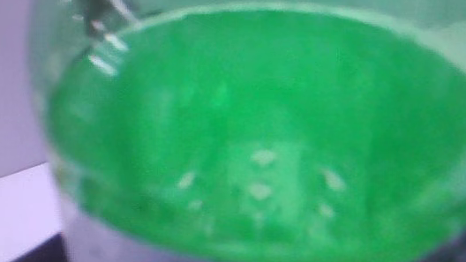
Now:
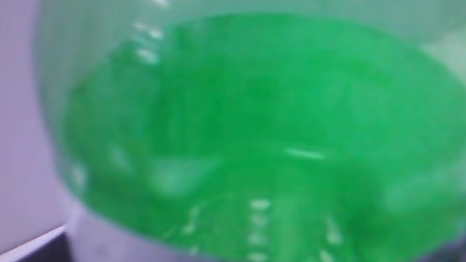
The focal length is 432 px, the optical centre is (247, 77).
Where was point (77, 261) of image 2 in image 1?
on the gripper
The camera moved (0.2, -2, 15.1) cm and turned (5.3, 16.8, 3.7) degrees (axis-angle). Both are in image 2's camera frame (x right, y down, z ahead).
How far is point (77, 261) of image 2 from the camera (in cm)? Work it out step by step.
Match in image 1: it moves with the camera, so can't triangulate
Depth ≈ 7.2 cm
